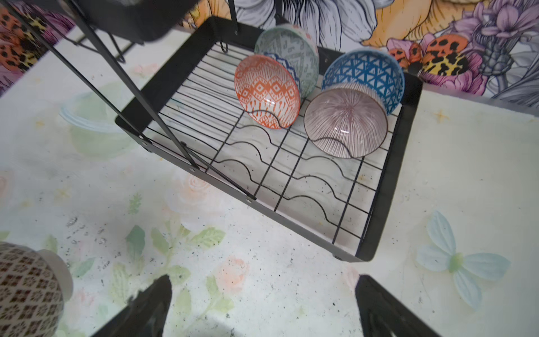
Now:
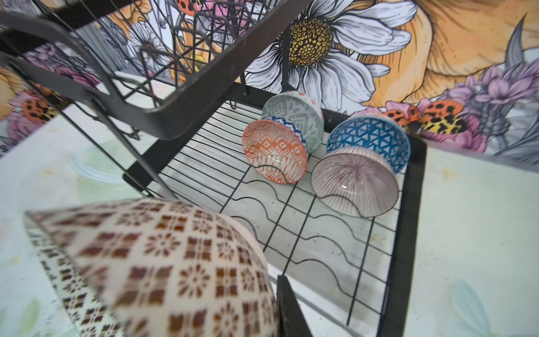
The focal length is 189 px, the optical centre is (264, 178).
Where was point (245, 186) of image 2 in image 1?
[239, 131]
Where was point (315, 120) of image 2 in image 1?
[311, 60]
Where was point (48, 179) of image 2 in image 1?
[41, 130]
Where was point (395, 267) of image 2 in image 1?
[378, 200]
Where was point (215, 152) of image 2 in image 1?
[208, 98]
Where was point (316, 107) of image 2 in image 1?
[312, 43]
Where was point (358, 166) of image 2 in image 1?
[351, 106]
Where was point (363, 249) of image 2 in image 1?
[350, 186]
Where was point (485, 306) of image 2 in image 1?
[454, 231]
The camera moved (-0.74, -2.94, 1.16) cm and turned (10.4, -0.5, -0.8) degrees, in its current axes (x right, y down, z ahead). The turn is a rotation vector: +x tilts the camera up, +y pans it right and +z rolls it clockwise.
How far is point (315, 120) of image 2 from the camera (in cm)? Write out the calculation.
Same point in image 1: (311, 60)
Lens distortion: small, but non-square pixels can throw off triangulation
Depth ≈ 30.5 cm
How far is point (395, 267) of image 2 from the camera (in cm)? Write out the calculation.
Same point in image 1: (378, 200)
Lens distortion: small, but non-square pixels can throw off triangulation
Depth ≈ 24.0 cm
